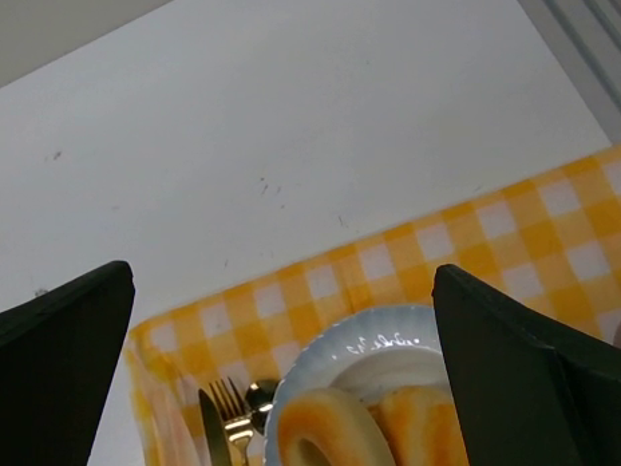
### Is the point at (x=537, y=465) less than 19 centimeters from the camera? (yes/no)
yes

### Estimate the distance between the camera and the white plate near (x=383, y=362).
approximately 40.5 centimeters

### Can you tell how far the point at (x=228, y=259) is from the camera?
approximately 49.7 centimeters

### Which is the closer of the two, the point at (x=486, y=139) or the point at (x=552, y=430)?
the point at (x=552, y=430)

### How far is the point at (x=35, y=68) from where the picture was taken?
approximately 65.3 centimeters

